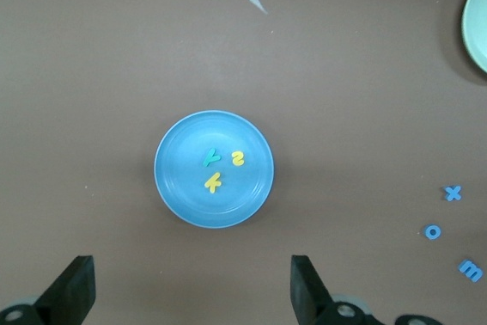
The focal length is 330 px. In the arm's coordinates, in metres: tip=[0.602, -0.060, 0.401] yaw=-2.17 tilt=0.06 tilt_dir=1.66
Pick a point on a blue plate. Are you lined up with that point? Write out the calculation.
Blue plate: at (195, 193)
Spot straight below the gripper: (220, 143)
Error right in the picture ≈ -0.043 m
Error up in the picture ≈ -0.085 m
Picture right, in the arm's axes = (cos(yaw), sin(yaw)) = (cos(-2.17), sin(-2.17)) = (-0.564, -0.826)
Picture up, in the arm's axes = (-sin(yaw), cos(yaw)) = (0.826, -0.564)
Move = error right × picture right + error up × picture up = -0.043 × (-0.564, -0.826) + (-0.085) × (0.826, -0.564) = (-0.046, 0.083) m
Goal = tip + move = (0.602, -0.060) + (-0.046, 0.083) = (0.556, 0.023) m
Distance to move = √((-0.046)² + 0.083²) = 0.095 m
Lined up (within 0.02 m)? 0.095 ≥ 0.02, so no
